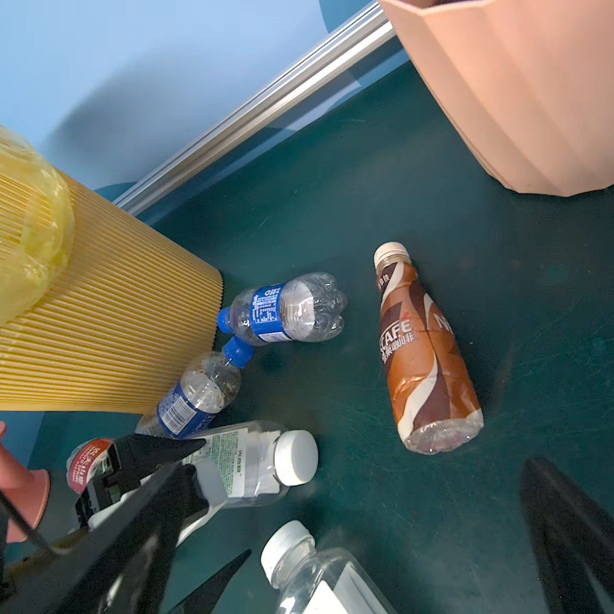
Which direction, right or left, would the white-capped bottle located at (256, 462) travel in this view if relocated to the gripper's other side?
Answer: Right
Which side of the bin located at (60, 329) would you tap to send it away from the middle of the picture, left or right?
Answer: Right
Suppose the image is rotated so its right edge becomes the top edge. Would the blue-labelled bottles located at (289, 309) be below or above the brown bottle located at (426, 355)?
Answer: Below
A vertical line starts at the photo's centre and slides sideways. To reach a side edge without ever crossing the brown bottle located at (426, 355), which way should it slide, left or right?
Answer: Left
